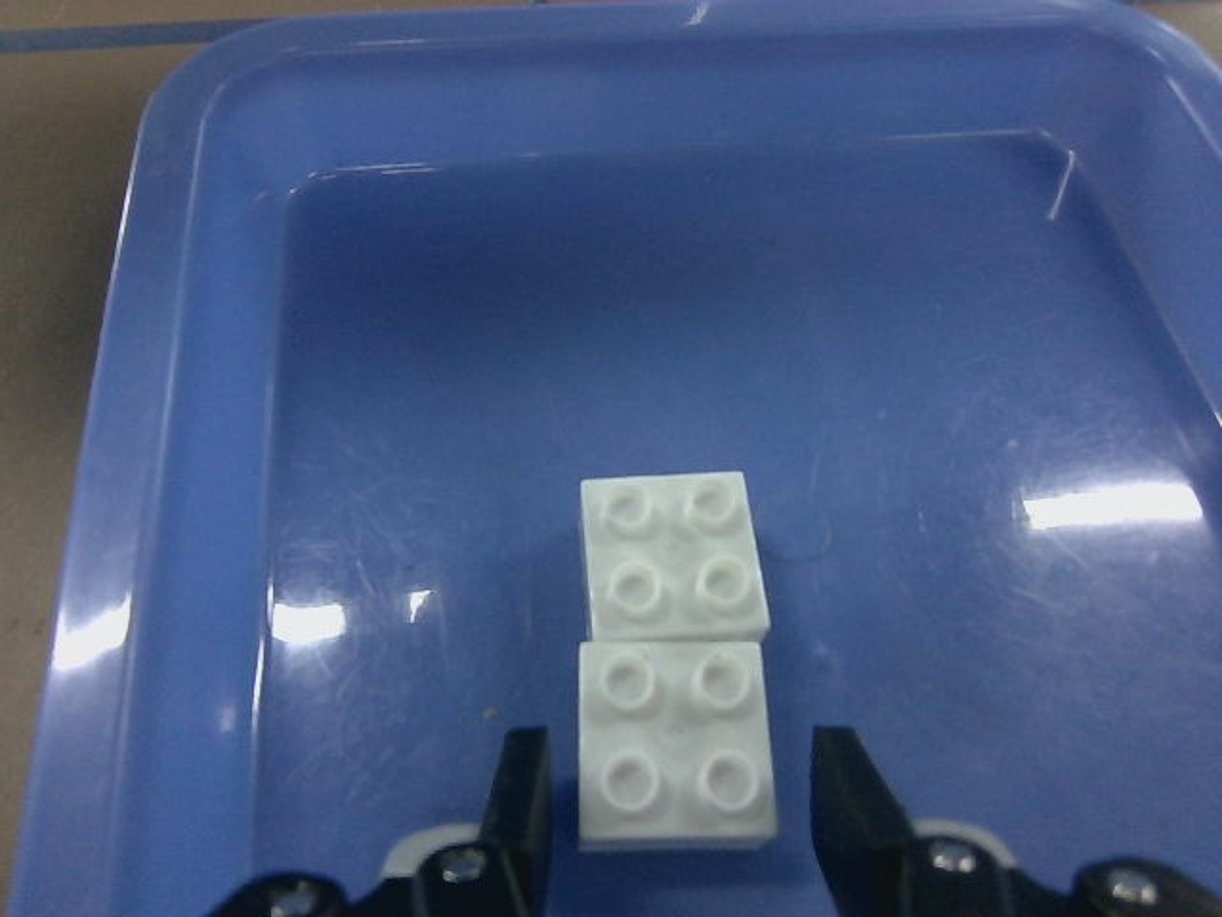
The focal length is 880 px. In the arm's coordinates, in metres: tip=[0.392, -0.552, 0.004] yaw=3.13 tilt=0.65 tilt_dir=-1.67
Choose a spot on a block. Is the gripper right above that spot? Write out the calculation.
Block: at (673, 730)
Going straight down, the gripper lands at: (682, 784)
Error right in the picture ≈ -0.004 m
Error up in the picture ≈ 0.005 m
Picture right, in the arm's axes = (cos(yaw), sin(yaw)) = (cos(3.13), sin(3.13)) = (-1.000, 0.012)
Picture up, in the arm's axes = (-sin(yaw), cos(yaw)) = (-0.012, -1.000)
Move = error right × picture right + error up × picture up = -0.004 × (-1.000, 0.012) + 0.005 × (-0.012, -1.000) = (0.004, -0.005) m
Goal = tip + move = (0.392, -0.552) + (0.004, -0.005) = (0.396, -0.557) m
Distance to move = √(0.004² + (-0.005)²) = 0.006 m
Lined up (within 0.02 m)? 0.006 < 0.02, so yes
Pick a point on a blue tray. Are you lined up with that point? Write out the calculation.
Blue tray: at (881, 258)
Going straight down, the gripper lands at: (682, 784)
Error right in the picture ≈ 0.058 m
Error up in the picture ≈ 0.129 m
Picture right, in the arm's axes = (cos(yaw), sin(yaw)) = (cos(3.13), sin(3.13)) = (-1.000, 0.012)
Picture up, in the arm's axes = (-sin(yaw), cos(yaw)) = (-0.012, -1.000)
Move = error right × picture right + error up × picture up = 0.058 × (-1.000, 0.012) + 0.129 × (-0.012, -1.000) = (-0.060, -0.128) m
Goal = tip + move = (0.392, -0.552) + (-0.060, -0.128) = (0.332, -0.680) m
Distance to move = √((-0.060)² + (-0.128)²) = 0.141 m
Lined up (within 0.02 m)? 0.141 ≥ 0.02, so no
